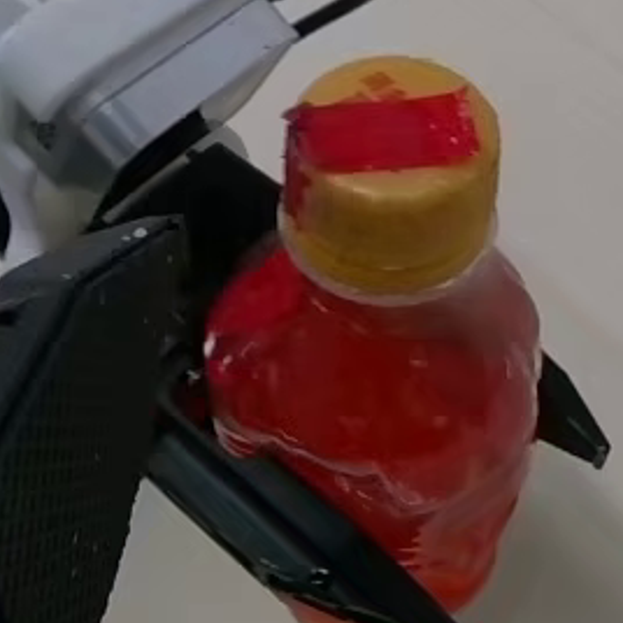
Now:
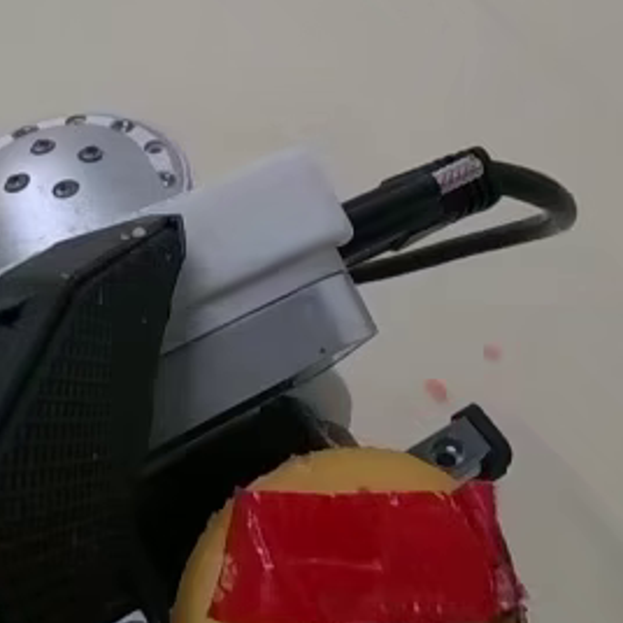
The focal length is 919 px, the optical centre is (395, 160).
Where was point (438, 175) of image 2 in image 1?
moved
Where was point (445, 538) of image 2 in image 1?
moved
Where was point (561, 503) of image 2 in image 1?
hidden
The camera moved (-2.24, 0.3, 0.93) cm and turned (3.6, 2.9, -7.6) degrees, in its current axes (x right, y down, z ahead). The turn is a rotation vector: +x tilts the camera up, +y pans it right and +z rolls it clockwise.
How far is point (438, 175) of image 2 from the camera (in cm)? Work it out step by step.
In image 1: it moved, so can't triangulate
Depth by eye ≈ 14.2 cm
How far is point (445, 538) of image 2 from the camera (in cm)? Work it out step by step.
In image 1: it moved, so can't triangulate
Depth by eye ≈ 9.1 cm
